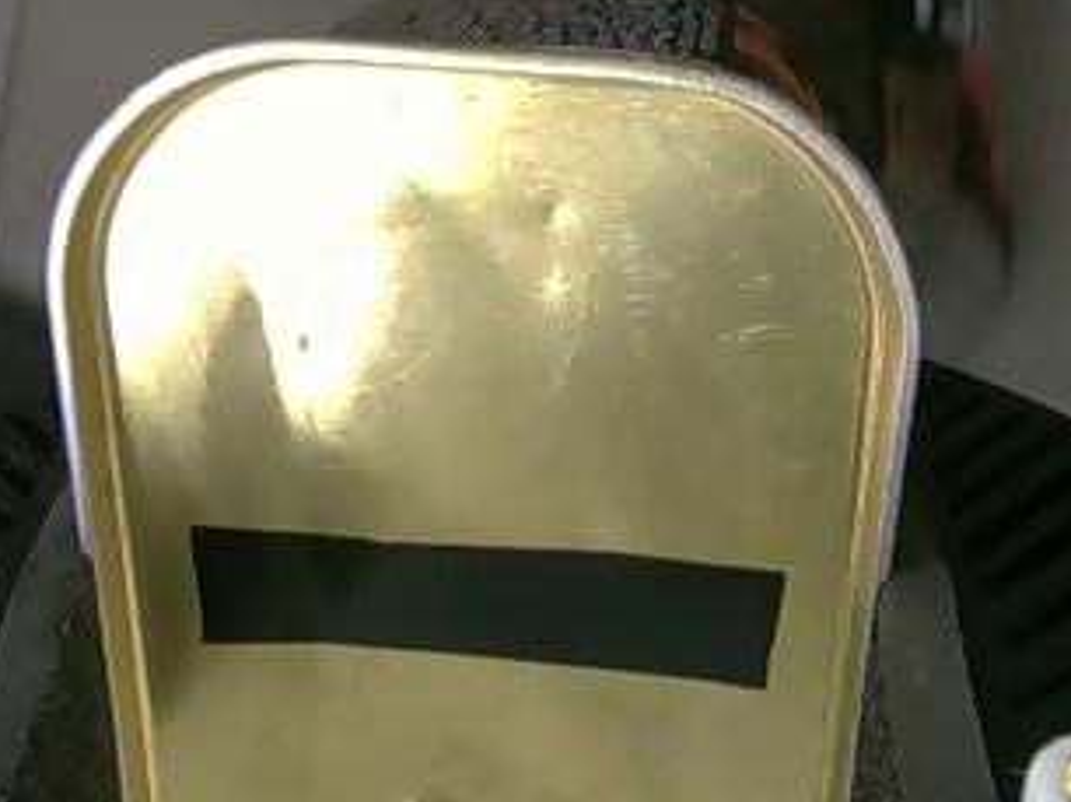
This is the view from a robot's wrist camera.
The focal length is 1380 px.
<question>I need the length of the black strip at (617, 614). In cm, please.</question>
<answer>4</answer>
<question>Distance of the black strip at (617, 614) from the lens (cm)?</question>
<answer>9</answer>
